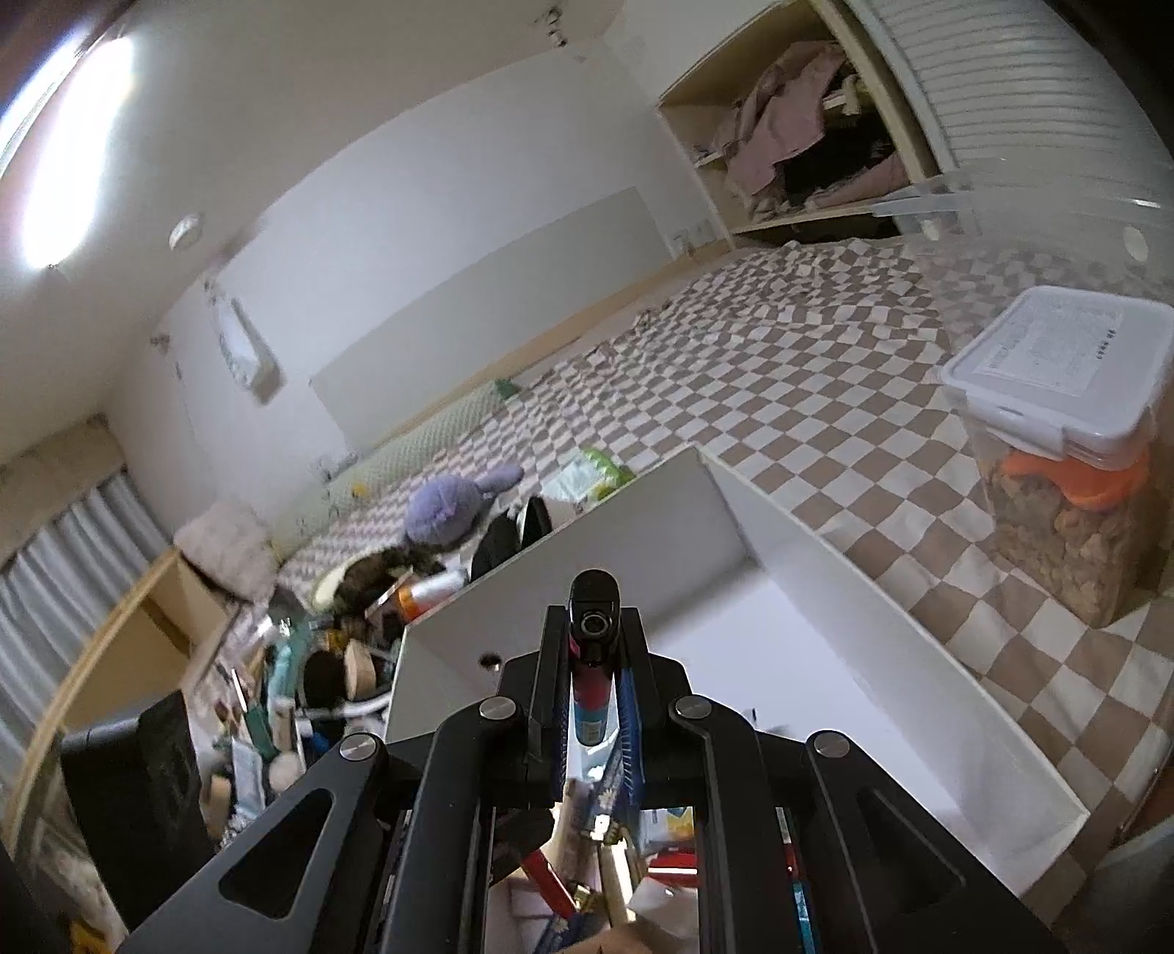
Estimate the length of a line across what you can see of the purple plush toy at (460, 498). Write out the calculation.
True span ≈ 9.1 cm
Edge pixels: (438, 476), (479, 517)
Apparent span = √((479 - 438)² + (517 - 476)²) = 58 px
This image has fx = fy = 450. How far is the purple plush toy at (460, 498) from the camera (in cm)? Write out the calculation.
Depth = focal length · true span / apparent span = 450 · 9.1 / 58 = 70.6 cm
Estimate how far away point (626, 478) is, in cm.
48.0
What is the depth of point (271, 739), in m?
0.338
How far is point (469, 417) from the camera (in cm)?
119.8
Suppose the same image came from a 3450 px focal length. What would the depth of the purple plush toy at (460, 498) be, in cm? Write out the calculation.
Depth = focal length · true span / apparent span = 3450 · 9.1 / 58 = 541.3 cm
